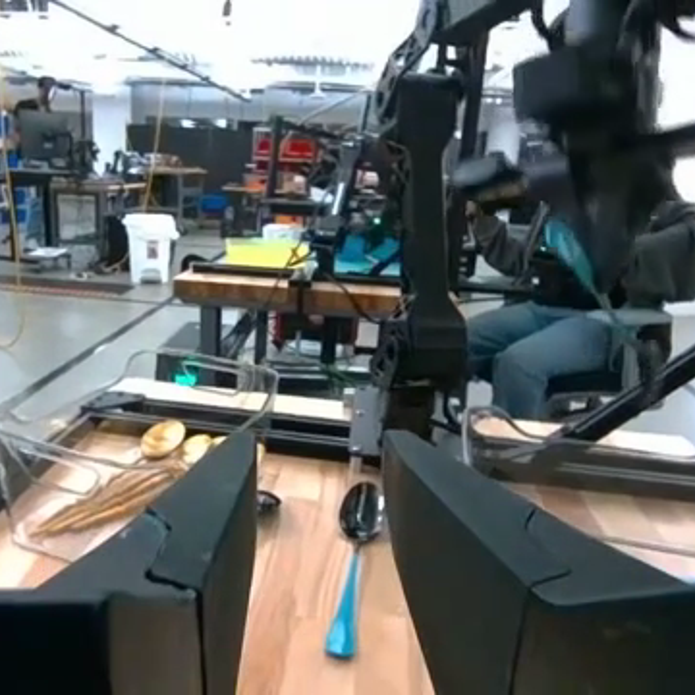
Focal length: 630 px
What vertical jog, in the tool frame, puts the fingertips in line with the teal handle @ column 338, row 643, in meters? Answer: 0.276 meters down.
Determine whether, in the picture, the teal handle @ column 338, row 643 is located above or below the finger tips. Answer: Below.
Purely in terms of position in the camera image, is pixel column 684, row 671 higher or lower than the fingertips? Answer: Lower.
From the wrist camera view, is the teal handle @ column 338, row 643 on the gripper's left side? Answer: No
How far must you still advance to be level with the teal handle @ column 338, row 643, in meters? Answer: Roughly 0.234 meters.
